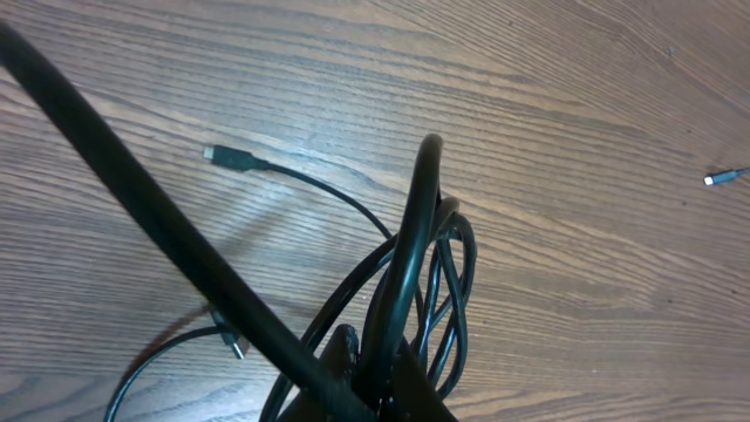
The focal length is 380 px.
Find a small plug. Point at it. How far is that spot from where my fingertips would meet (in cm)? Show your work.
Where the fingertips would meet: pixel (372, 346), depth ≈ 9.5 cm
Small plug: pixel (232, 158), depth ≈ 24.8 cm
Ahead = object depth - fingertip depth = 24.8 - 9.5 = 15.3 cm
Right of the fingertips ≈ -9.3 cm
Down from the fingertips ≈ -6.8 cm
Straight-line distance = √(ahead² + right² + down²) = √(15.3² + (-9.3)² + (-6.8)²) = 19.2 cm
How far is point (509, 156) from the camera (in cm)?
34.0
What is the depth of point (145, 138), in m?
0.229
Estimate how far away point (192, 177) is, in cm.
23.9
